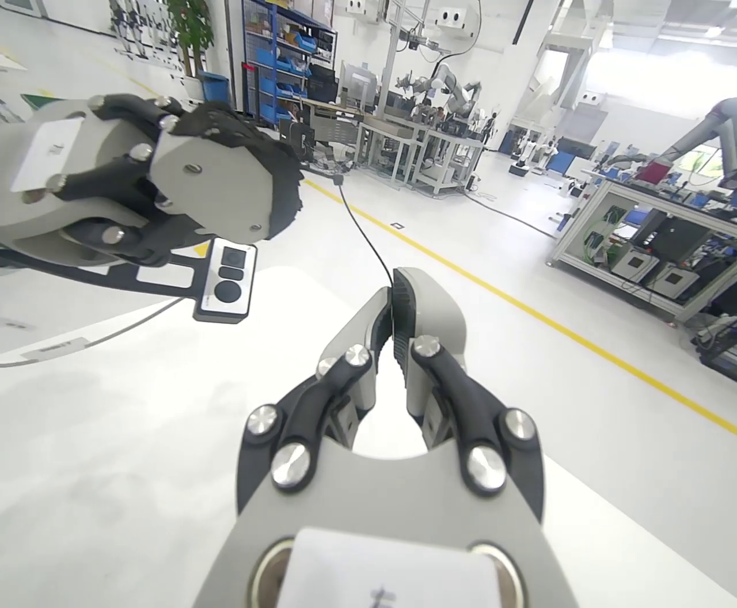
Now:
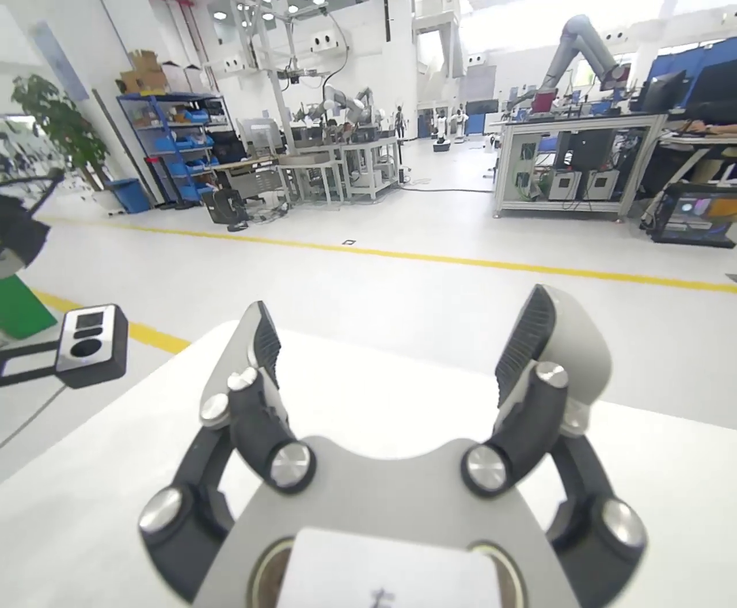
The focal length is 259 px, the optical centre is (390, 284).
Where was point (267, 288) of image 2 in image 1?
[307, 236]
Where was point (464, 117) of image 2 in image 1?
[553, 151]
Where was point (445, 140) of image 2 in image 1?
[525, 166]
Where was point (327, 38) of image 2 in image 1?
[456, 16]
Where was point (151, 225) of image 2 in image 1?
hidden
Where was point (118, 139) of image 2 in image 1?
[226, 33]
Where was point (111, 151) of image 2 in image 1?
[216, 42]
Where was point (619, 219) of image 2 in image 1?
[673, 323]
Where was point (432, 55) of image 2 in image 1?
[550, 76]
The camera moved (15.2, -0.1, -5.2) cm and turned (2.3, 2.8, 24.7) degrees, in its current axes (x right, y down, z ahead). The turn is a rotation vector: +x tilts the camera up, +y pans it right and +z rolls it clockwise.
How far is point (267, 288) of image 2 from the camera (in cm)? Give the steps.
In image 1: (307, 236)
Lens distortion: small
Corrected for the turn = (307, 236) rotated by (-2.3, -2.8, -24.7) degrees = (283, 288)
Shift in x = 283 - 267 = 16 px
Pixels from centre = 283 - 390 = -107 px
Depth = (focal length * move right - pixels from centre * move ahead) / shift = (259 * 15.2 - (-107) * (-5.2)) / 16 = (3936.8 - 556.4) / 16 = 3380.4 / 16 = 211.3 cm
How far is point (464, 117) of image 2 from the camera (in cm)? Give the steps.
In image 1: (553, 151)
Lens distortion: small
Corrected for the turn = (553, 151) rotated by (-2.3, -2.8, -24.7) degrees = (468, 116)
Shift in x = 468 - 464 = 4 px, too small to triangulate
Depth: about 571.9 cm
